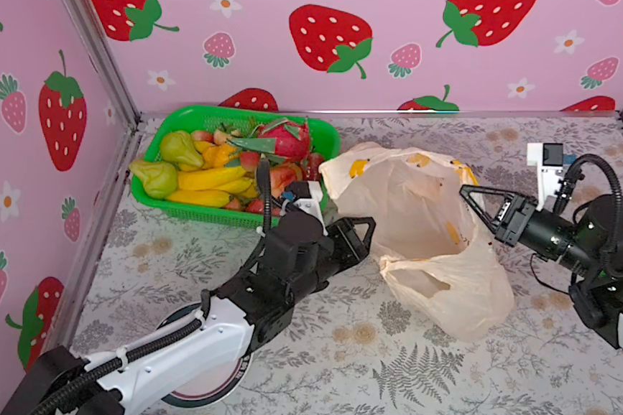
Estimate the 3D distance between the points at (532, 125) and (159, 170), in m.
0.830
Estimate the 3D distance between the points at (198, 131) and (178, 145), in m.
0.088
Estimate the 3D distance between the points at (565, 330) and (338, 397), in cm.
40.6
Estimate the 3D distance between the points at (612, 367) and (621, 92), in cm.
65.3
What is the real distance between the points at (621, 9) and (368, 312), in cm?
78.8
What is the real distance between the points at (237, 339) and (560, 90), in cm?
97.1
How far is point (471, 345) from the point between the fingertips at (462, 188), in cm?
31.3
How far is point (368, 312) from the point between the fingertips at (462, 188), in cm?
32.2
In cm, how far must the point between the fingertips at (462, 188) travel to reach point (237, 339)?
36.7
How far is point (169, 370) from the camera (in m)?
0.504
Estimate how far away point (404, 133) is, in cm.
121.2
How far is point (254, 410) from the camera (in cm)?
83.1
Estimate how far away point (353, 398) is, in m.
0.839
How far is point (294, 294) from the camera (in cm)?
66.4
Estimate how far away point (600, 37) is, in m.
1.124
